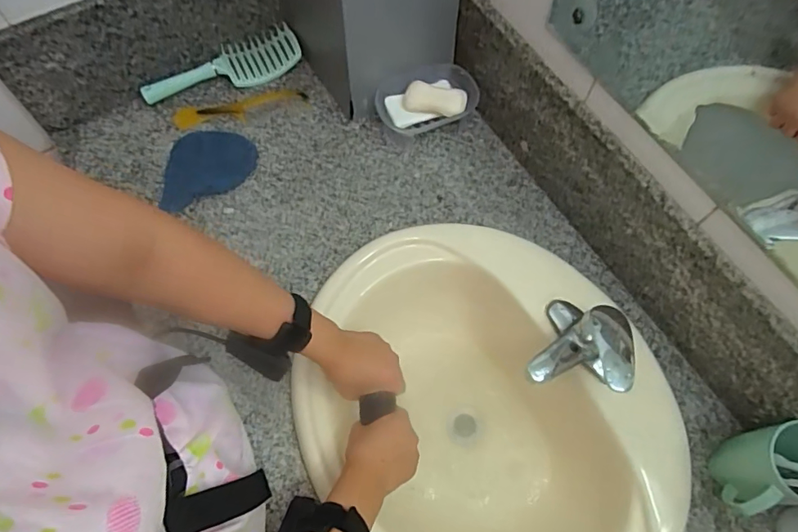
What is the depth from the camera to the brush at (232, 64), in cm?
78.3
